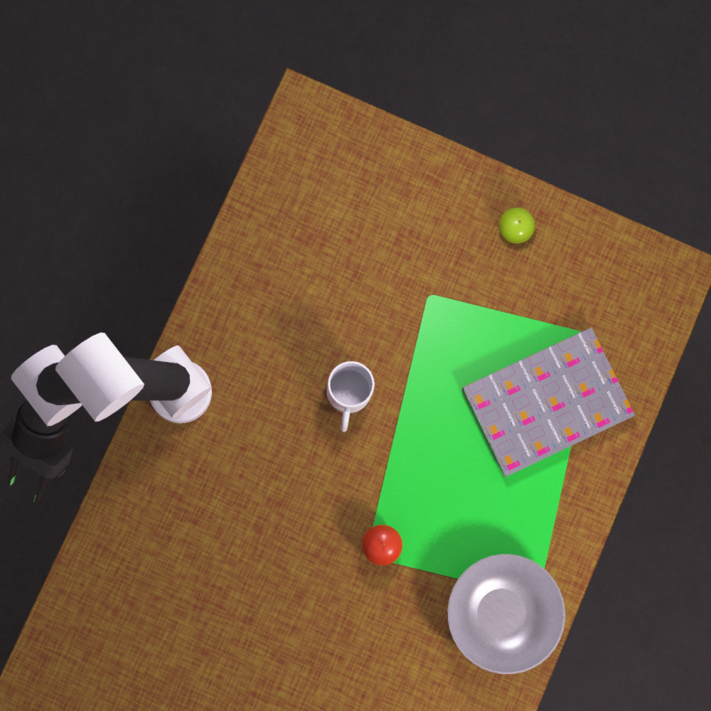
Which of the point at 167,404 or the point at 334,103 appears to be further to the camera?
the point at 334,103

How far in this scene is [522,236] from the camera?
2.541m

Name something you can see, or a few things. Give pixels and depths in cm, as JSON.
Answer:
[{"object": "book", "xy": [547, 402], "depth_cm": 252.0}, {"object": "bowl", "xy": [506, 613], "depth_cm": 248.4}]

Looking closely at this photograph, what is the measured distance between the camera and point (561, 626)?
243.4 cm

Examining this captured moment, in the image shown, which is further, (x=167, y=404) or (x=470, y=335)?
(x=470, y=335)

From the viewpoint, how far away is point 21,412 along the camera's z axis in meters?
2.173

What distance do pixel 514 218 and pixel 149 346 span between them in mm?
1189

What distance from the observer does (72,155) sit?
11.515 ft

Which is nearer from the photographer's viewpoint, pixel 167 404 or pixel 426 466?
pixel 167 404

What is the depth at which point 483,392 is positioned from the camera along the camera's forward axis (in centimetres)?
251.7

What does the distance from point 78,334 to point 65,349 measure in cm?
4.5

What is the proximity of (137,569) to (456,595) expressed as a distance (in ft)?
1.694

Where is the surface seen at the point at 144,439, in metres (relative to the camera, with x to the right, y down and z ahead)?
(-0.346, 0.138, 2.503)

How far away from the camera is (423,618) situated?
2482 millimetres

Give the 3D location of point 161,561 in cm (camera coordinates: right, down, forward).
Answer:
(-31.4, 33.4, 247.4)

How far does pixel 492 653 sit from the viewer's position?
96.79 inches

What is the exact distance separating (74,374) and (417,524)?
784mm

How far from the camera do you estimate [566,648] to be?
3.395 metres
